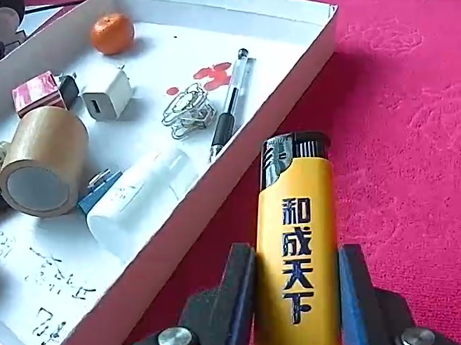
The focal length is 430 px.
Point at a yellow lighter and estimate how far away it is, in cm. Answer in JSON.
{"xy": [297, 259], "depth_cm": 11.0}
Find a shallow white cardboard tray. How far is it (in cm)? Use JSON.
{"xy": [59, 297], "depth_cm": 18.9}
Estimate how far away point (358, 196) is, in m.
0.229
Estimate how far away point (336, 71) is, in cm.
31.8
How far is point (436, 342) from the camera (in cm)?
7.5
